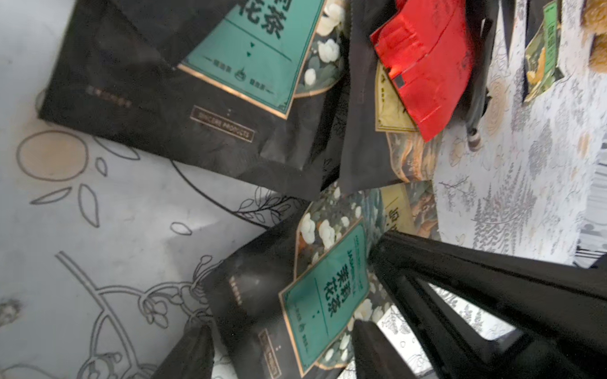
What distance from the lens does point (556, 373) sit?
0.11 m

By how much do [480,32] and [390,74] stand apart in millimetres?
48

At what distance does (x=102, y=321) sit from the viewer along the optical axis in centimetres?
7.9

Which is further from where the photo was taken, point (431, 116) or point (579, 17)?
point (579, 17)

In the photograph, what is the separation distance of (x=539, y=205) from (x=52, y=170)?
16.93 inches

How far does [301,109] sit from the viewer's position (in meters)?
0.10

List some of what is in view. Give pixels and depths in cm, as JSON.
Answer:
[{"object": "green-labelled sachet", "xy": [326, 303], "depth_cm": 12.2}]

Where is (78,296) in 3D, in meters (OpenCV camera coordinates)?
(-0.057, 0.025, 0.074)

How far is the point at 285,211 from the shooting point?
114 mm

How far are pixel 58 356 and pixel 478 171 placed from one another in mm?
247

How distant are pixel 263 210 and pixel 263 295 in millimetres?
26

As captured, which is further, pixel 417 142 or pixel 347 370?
pixel 417 142

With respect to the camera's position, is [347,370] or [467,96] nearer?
[347,370]

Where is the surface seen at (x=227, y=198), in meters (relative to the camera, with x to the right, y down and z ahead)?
(-0.025, 0.003, 0.097)

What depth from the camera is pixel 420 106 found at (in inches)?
4.97

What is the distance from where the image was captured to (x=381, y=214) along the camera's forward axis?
0.464 feet

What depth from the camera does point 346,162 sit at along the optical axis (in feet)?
0.37

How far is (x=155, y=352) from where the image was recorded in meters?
0.09
